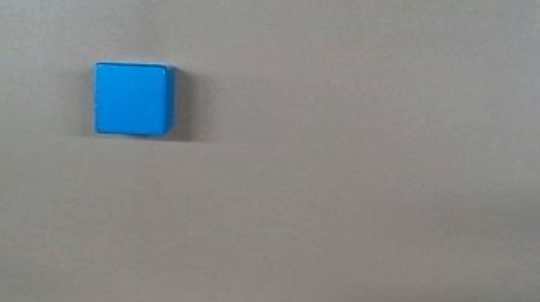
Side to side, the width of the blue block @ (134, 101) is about 54 mm.
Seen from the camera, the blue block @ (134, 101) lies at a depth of 440 mm.
